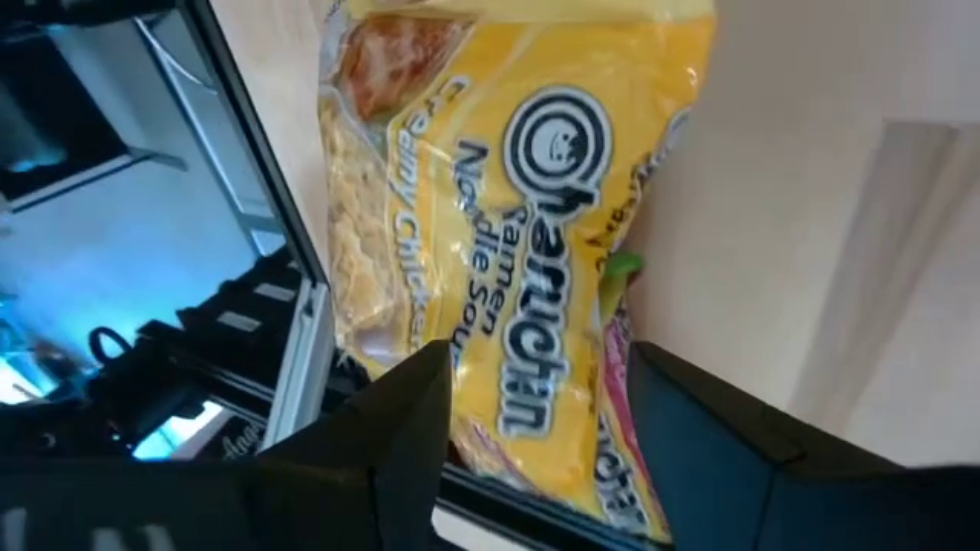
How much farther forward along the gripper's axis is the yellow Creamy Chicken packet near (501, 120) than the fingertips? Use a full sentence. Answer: To be level with the yellow Creamy Chicken packet near (501, 120), the gripper must still advance 1.8 cm.
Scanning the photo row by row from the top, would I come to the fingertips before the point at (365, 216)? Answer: No.
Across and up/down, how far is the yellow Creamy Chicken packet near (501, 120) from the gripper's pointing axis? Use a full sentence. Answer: To center the yellow Creamy Chicken packet near (501, 120) on the tool axis, the gripper moves 0.9 cm to the left and 5.0 cm up.
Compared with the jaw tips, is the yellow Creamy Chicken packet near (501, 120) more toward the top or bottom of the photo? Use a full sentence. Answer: The yellow Creamy Chicken packet near (501, 120) is closer to the top edge than the jaw tips.
